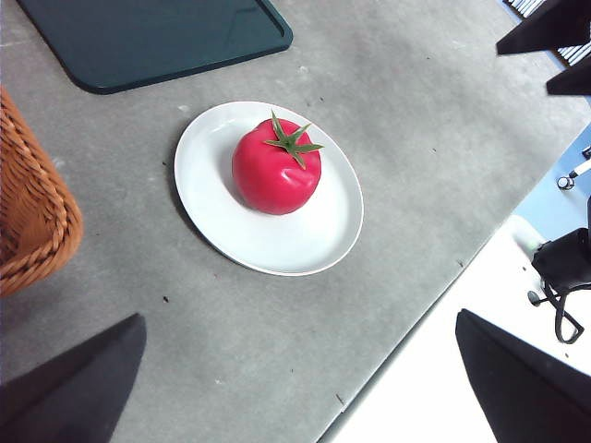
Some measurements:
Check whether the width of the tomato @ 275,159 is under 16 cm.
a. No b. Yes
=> b. Yes
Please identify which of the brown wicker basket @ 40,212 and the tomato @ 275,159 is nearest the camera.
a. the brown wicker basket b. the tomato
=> a. the brown wicker basket
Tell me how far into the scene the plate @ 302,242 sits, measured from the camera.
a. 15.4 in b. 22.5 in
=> a. 15.4 in
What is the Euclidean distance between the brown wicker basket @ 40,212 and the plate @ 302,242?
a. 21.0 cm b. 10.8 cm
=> a. 21.0 cm
